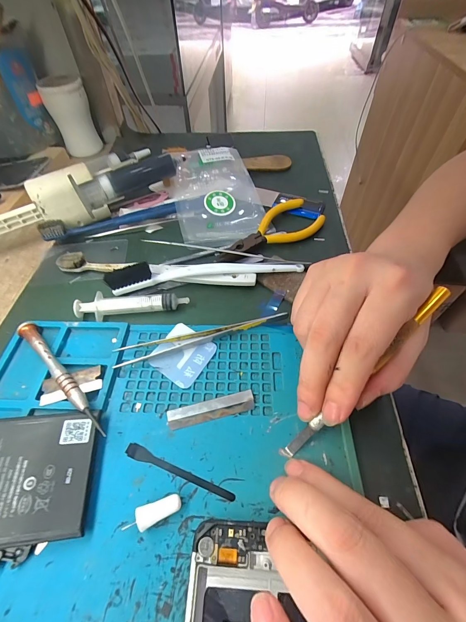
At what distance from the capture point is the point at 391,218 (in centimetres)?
76.9

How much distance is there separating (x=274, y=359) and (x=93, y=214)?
0.777 ft

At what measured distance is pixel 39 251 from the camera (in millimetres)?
292

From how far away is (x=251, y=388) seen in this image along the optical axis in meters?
0.196

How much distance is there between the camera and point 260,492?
16.0 cm

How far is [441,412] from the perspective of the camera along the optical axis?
41.7cm

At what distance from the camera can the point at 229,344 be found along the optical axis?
21.7 cm

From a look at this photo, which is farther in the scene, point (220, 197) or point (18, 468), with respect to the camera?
point (220, 197)

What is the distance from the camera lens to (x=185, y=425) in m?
0.182

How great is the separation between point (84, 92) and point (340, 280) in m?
0.421

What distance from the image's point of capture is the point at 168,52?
0.825 m

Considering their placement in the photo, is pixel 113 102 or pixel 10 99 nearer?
pixel 10 99

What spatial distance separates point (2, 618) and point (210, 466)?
113mm

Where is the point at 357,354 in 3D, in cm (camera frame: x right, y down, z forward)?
(6.8, 2.4, 15.5)

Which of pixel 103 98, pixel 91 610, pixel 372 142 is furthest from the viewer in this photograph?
pixel 372 142

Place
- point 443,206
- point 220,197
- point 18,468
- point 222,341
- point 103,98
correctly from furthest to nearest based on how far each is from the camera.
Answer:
point 103,98, point 220,197, point 443,206, point 222,341, point 18,468

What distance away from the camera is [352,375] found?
156mm

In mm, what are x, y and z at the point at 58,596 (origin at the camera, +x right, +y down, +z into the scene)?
(-84, 138, 137)

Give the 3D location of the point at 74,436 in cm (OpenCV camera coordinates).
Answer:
(-9.6, 7.5, 17.1)

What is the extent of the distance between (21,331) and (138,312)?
86mm

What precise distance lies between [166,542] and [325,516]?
0.087m

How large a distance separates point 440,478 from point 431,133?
0.673m

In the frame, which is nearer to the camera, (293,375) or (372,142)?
(293,375)
